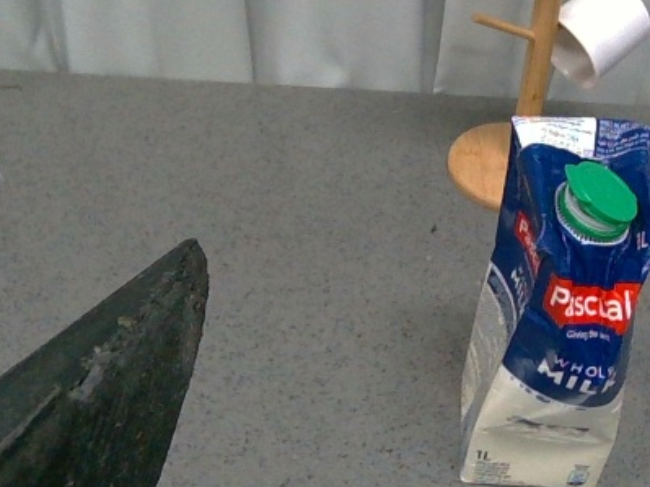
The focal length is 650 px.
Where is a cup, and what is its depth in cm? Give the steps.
Position in the image: (603, 21)
Endpoints: (568, 0), (621, 58)
Size in the image = sqrt((621 - 568)**2 + (58 - 0)**2) = 79 px
Real size ~ 6.3 cm
Distance from the camera = focal length * real size / size in the image = 650 * 6.3 / 79 = 51.8 cm
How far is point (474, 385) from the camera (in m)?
0.362
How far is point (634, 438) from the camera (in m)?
0.382
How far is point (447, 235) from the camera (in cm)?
52.3
